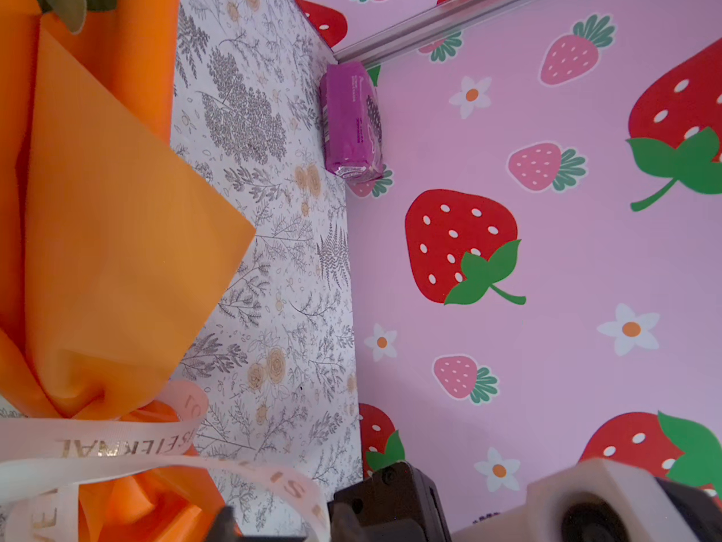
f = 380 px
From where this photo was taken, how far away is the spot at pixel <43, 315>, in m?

about 0.137 m

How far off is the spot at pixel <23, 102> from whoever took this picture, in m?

about 0.146 m

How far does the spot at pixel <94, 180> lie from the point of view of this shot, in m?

about 0.127 m

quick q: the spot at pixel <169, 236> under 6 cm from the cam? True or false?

false

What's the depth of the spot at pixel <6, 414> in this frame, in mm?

about 170 mm

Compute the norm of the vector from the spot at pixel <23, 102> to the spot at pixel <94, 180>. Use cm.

about 6.4 cm

